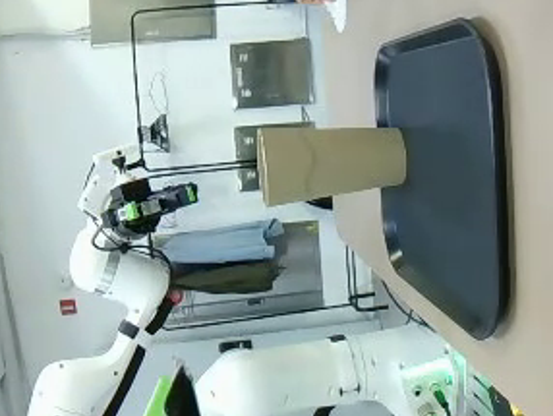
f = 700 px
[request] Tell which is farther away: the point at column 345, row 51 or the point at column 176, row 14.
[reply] The point at column 176, row 14
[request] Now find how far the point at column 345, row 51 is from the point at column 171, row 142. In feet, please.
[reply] 11.4 ft
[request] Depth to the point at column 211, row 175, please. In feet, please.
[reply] 14.6 ft
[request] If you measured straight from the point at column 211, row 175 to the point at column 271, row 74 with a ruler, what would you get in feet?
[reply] 2.4 ft
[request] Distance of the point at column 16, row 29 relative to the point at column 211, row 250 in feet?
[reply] 6.3 ft
